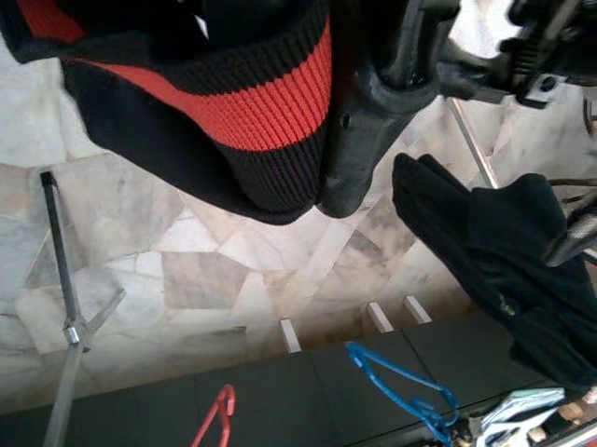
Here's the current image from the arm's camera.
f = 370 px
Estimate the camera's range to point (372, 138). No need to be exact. Approximately 69 mm
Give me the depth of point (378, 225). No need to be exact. Approximately 1289 mm
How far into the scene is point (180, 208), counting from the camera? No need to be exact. Approximately 993 mm
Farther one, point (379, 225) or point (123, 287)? Point (379, 225)
